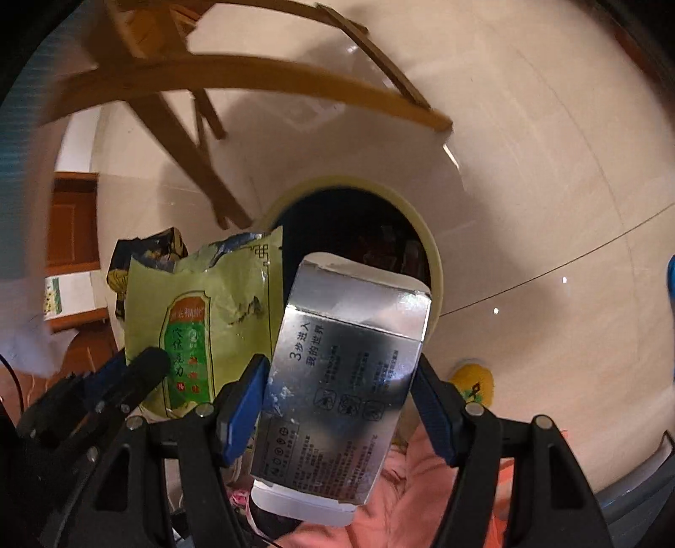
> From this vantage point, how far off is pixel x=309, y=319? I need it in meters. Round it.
0.11 meters.
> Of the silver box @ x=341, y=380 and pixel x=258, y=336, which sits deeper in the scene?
Pixel x=258, y=336.
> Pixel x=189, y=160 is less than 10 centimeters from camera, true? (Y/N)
N.
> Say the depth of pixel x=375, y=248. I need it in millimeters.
436 millimeters.
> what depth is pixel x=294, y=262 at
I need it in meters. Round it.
0.39 meters.
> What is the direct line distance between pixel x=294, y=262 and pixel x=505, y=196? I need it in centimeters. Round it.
39 centimeters.
